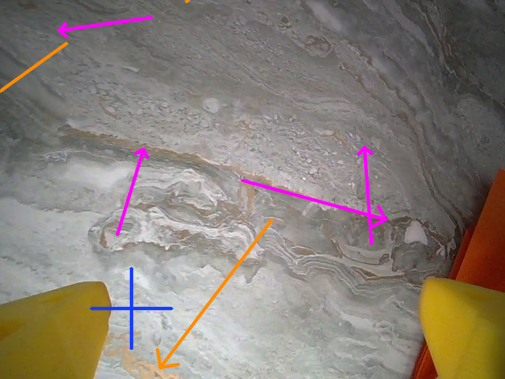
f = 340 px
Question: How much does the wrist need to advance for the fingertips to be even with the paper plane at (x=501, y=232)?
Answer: In the pointing direction, the distance still to close between the jaws and the paper plane at (x=501, y=232) is 14.9 cm.

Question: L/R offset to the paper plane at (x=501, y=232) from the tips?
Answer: The lateral move that lines the hand up with the paper plane at (x=501, y=232) is 18.7 cm to the right.

